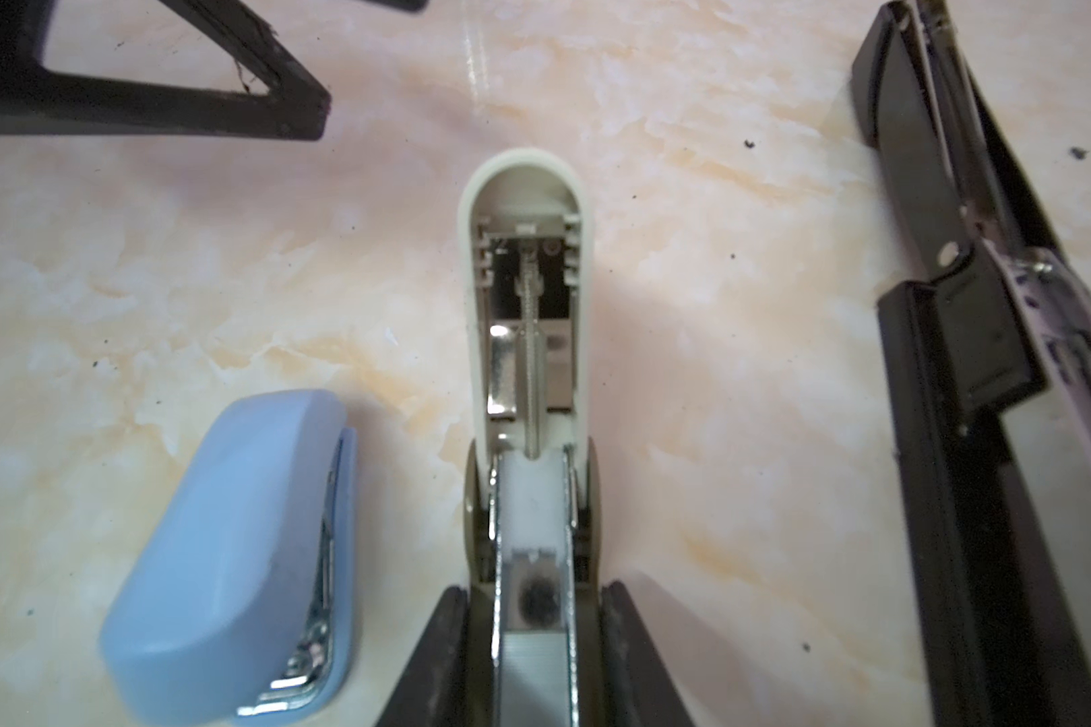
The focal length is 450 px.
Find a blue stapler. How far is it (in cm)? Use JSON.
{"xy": [237, 557], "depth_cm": 7.4}
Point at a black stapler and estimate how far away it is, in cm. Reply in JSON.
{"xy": [978, 368], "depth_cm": 10.6}
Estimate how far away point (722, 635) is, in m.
0.095
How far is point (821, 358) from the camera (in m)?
0.132
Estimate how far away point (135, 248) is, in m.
0.164
